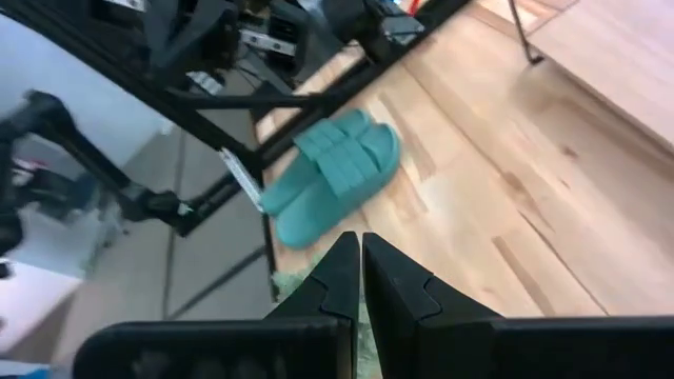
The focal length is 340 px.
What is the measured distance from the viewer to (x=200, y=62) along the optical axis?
10.72 inches

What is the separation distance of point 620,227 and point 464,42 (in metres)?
0.386

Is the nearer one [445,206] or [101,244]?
[445,206]

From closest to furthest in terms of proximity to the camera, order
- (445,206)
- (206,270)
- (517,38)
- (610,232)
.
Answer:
(610,232) → (445,206) → (517,38) → (206,270)

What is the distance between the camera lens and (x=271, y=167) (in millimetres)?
771

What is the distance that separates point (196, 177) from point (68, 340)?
71.71 inches

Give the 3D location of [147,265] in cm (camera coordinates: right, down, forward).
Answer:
(-153.0, 63.6, 277.0)

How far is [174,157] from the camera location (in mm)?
3639

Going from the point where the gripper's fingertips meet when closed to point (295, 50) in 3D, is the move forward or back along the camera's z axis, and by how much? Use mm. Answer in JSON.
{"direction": "forward", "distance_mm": 186}

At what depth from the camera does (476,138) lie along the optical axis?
0.477 meters

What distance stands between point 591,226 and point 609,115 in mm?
138

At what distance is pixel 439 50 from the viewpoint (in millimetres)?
612

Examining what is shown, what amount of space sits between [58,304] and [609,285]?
4686mm

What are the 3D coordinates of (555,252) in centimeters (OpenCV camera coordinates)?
(22.6, 6.7, 35.2)

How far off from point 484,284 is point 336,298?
363mm

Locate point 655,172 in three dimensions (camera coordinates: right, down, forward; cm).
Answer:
(31.2, -1.5, 33.2)

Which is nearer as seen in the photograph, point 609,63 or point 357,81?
point 609,63

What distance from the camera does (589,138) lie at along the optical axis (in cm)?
38.5

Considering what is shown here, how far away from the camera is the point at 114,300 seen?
111.73 inches

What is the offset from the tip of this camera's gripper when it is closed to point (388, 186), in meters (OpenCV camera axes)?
(0.069, -0.020, 0.422)

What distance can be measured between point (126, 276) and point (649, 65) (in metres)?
3.434

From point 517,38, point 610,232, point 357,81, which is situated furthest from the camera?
point 357,81

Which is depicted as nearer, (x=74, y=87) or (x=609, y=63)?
(x=609, y=63)

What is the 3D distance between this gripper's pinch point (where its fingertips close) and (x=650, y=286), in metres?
0.328

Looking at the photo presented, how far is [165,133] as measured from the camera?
13.818ft

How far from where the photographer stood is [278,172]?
29.23 inches

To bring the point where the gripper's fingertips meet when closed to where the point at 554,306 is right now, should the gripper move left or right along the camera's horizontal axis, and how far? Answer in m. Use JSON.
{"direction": "right", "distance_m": 0.201}
